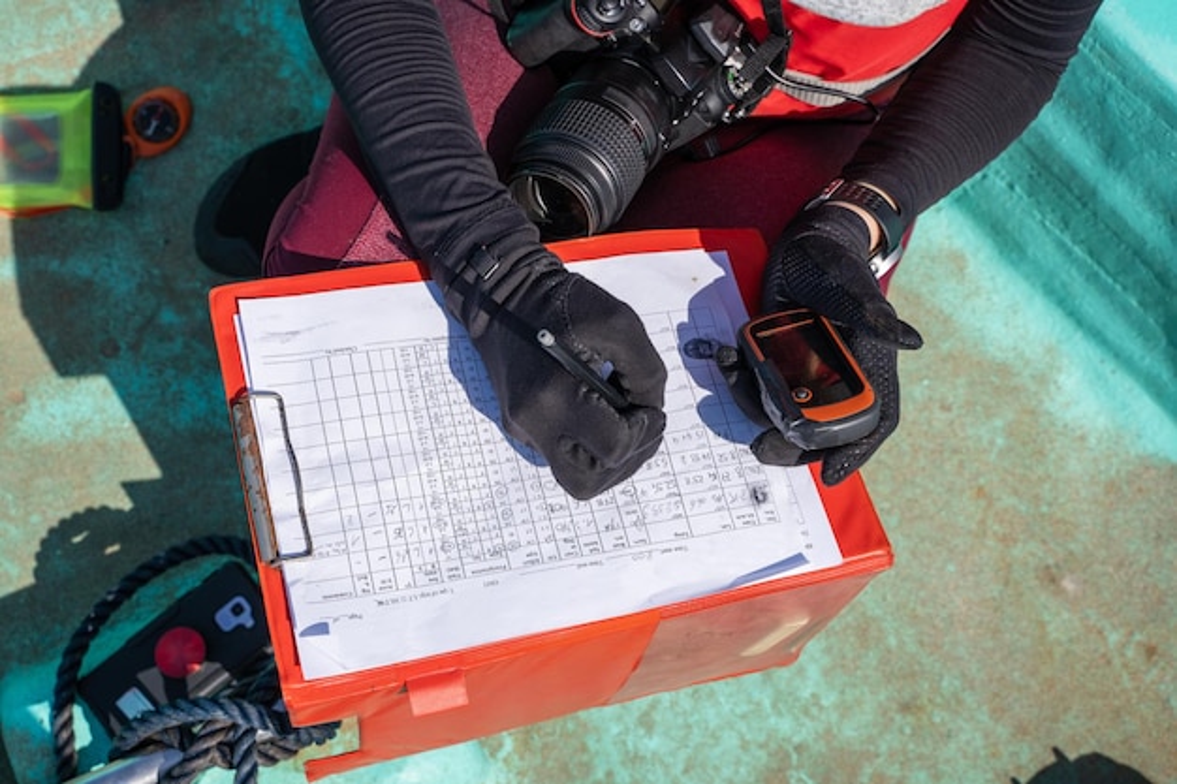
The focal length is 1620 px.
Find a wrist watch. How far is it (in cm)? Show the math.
Position in the image: (871, 207)
Edge pixels: (830, 183), (901, 235)
Size in pixels = sqrt((901 - 830)^2 + (235 - 183)^2) = 88 px
Actual size: about 5.4 cm
Distance = focal length * actual size / size in pixels = 1620 * 5.4 / 88 = 99.4 cm
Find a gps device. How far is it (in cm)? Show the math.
Position in the image: (809, 380)
Edge pixels: (760, 316), (854, 439)
Size in pixels = sqrt((854 - 760)^2 + (439 - 316)^2) = 155 px
Actual size: about 8.4 cm
Distance = focal length * actual size / size in pixels = 1620 * 8.4 / 155 = 87.8 cm
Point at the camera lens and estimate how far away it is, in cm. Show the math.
Position in the image: (591, 149)
Edge pixels: (540, 232), (643, 68)
Size in pixels = sqrt((643 - 540)^2 + (232 - 68)^2) = 194 px
Actual size: about 11.4 cm
Distance = focal length * actual size / size in pixels = 1620 * 11.4 / 194 = 95.2 cm
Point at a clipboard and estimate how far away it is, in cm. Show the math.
Position in the image: (553, 653)
Edge pixels: (260, 580), (886, 568)
Size in pixels = sqrt((886 - 260)^2 + (580 - 568)^2) = 626 px
Actual size: about 34.8 cm
Distance = focal length * actual size / size in pixels = 1620 * 34.8 / 626 = 90.1 cm
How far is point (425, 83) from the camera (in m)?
0.950
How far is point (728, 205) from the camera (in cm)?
104.4
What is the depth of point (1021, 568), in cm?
123.5
